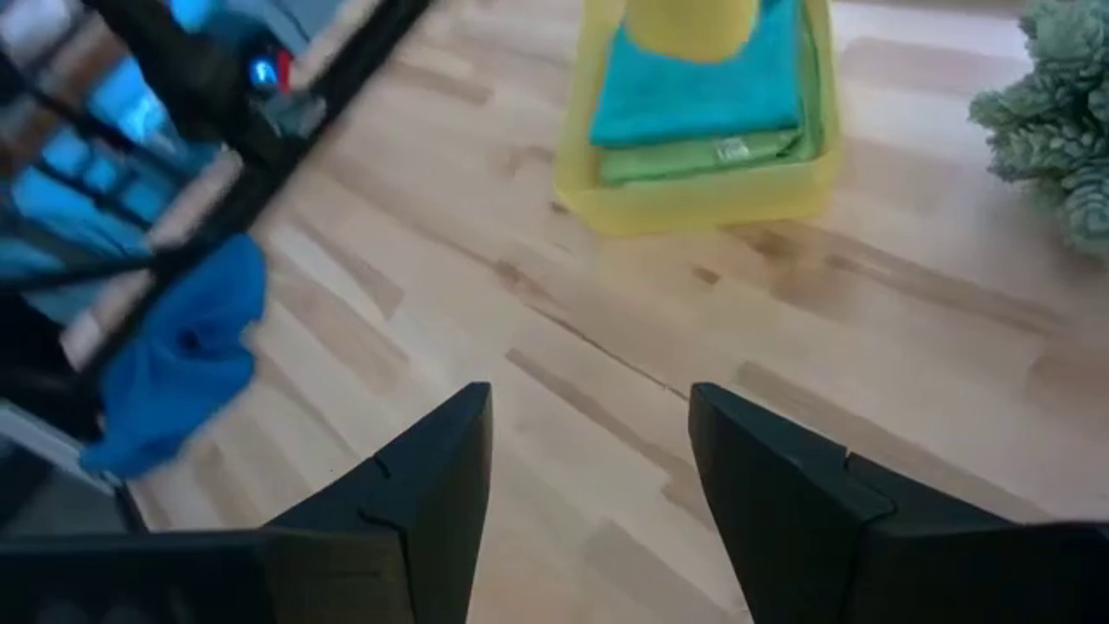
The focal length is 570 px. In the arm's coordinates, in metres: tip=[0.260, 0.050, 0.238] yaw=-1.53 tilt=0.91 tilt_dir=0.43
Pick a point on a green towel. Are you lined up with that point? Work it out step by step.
Green towel: at (664, 162)
Spot straight below the gripper: (768, 528)
Gap right in the picture ≈ -0.033 m
Gap up in the picture ≈ 0.262 m
Picture right, in the arm's axes = (cos(yaw), sin(yaw)) = (cos(-1.53), sin(-1.53)) = (0.041, -0.999)
Picture up, in the arm's axes = (-sin(yaw), cos(yaw)) = (0.999, 0.041)
Move = gap right * picture right + gap up * picture up = -0.033 * (0.041, -0.999) + 0.262 * (0.999, 0.041) = (0.260, 0.044) m
New position = tip + move = (0.260, 0.050) + (0.260, 0.044) = (0.520, 0.094) m
Length of the move = sqrt(0.260^2 + 0.044^2) = 0.264 m
Lined up (within 0.02 m)? 0.264 >= 0.02, so no
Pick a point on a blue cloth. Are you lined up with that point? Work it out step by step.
Blue cloth: at (671, 97)
Spot straight below the gripper: (768, 528)
Gap right in the picture ≈ -0.020 m
Gap up in the picture ≈ 0.310 m
Picture right, in the arm's axes = (cos(yaw), sin(yaw)) = (cos(-1.53), sin(-1.53)) = (0.041, -0.999)
Picture up, in the arm's axes = (-sin(yaw), cos(yaw)) = (0.999, 0.041)
Move = gap right * picture right + gap up * picture up = -0.020 * (0.041, -0.999) + 0.310 * (0.999, 0.041) = (0.309, 0.033) m
New position = tip + move = (0.260, 0.050) + (0.309, 0.033) = (0.569, 0.083) m
Length of the move = sqrt(0.309^2 + 0.033^2) = 0.311 m
Lined up (within 0.02 m)? 0.311 >= 0.02, so no
